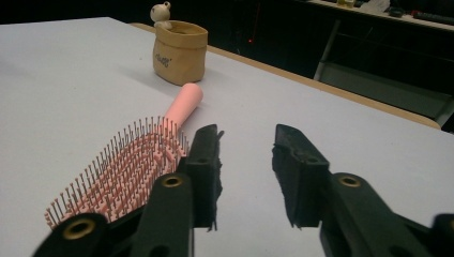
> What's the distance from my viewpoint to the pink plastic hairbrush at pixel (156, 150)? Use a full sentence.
In camera coordinates, the pink plastic hairbrush at pixel (156, 150) has a depth of 20.2 cm.
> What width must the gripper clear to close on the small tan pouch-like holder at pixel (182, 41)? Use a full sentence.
A grasp on the small tan pouch-like holder at pixel (182, 41) requires a jaw opening of about 7.7 cm.
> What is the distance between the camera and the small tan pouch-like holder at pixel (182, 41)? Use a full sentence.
Looking through the camera, the small tan pouch-like holder at pixel (182, 41) is about 31.4 cm away.
